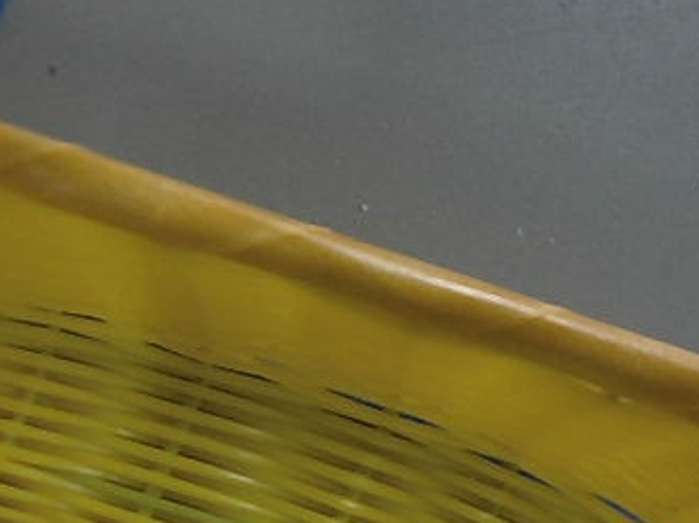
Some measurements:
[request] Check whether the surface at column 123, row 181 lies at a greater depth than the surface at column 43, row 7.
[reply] No.
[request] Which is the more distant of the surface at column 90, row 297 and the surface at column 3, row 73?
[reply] The surface at column 3, row 73.
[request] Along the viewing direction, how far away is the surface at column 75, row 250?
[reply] 0.196 metres.
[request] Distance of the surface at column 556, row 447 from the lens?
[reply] 0.207 metres.
